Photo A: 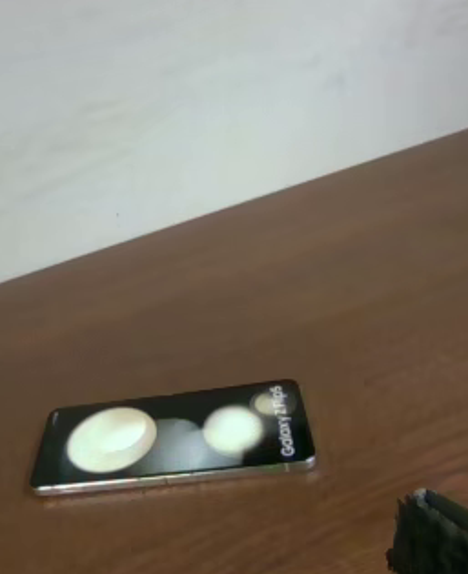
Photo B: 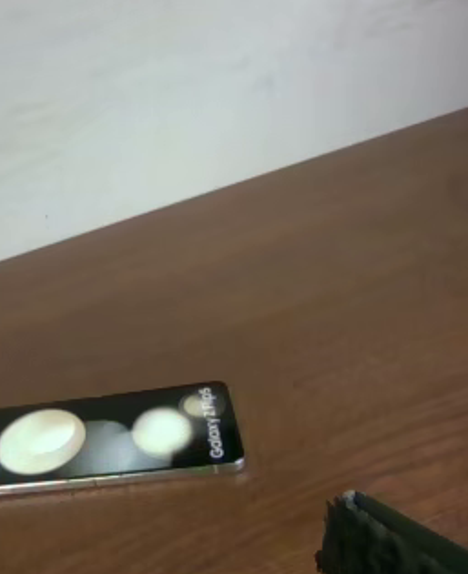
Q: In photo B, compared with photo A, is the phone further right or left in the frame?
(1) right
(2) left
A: 2
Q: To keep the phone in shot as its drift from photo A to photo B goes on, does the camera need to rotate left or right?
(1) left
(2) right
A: 1
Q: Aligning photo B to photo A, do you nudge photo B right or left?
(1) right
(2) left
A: 1
